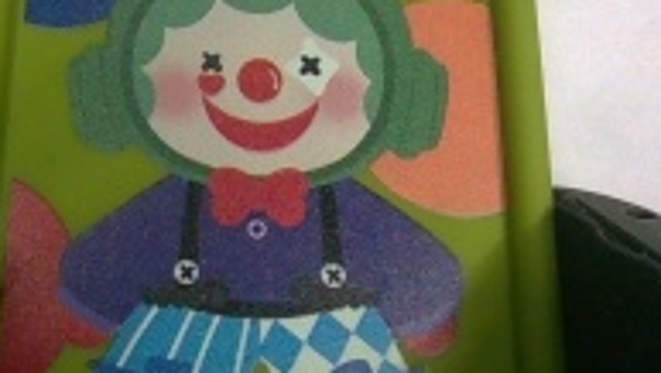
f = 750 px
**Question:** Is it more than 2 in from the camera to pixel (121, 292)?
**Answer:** Yes

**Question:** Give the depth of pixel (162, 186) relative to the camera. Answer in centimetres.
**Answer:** 8.4 cm

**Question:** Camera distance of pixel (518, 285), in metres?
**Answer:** 0.089 m

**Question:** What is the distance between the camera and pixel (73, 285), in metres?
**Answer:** 0.079 m

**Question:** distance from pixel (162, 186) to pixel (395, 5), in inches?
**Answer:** 1.5 in

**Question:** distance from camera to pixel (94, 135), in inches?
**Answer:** 3.3 in

